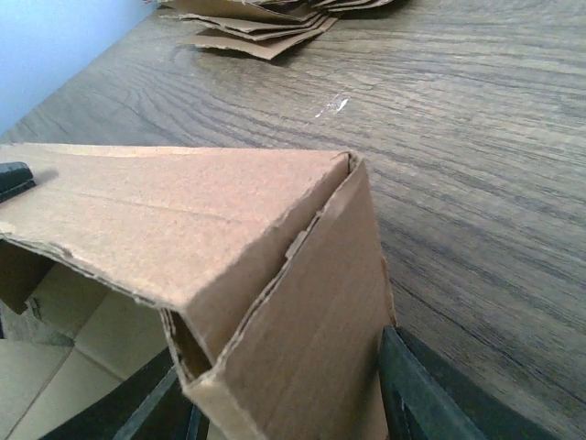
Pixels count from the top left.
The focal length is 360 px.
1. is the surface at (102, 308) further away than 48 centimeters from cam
No
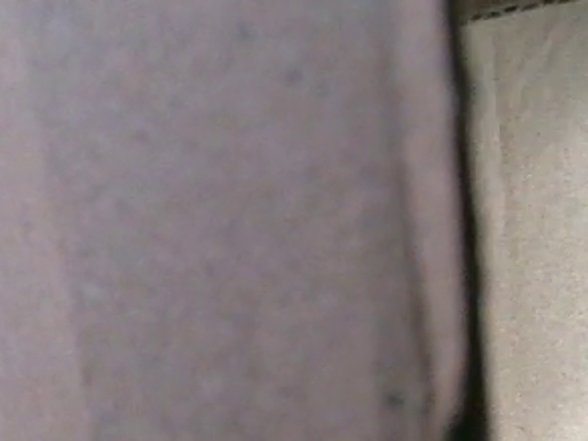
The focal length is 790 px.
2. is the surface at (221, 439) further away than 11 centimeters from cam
No
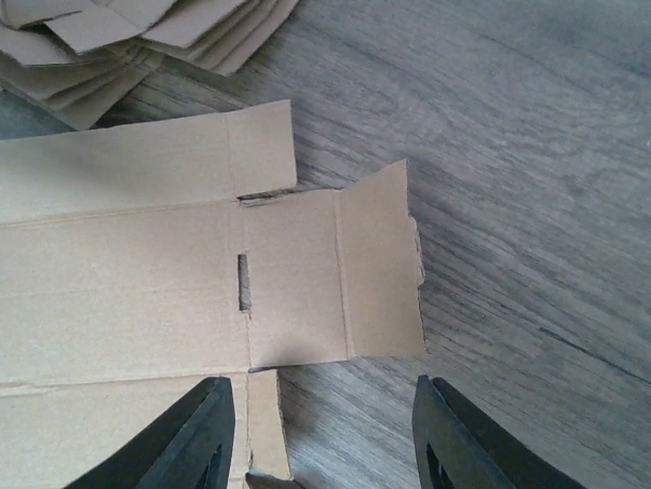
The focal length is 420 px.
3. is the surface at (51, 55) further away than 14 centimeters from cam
Yes
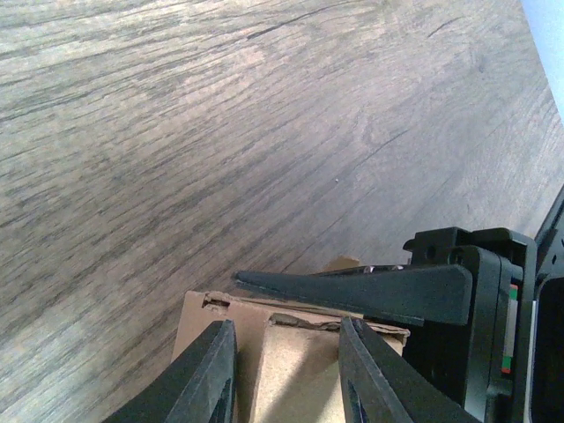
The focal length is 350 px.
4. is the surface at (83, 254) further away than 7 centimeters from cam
Yes
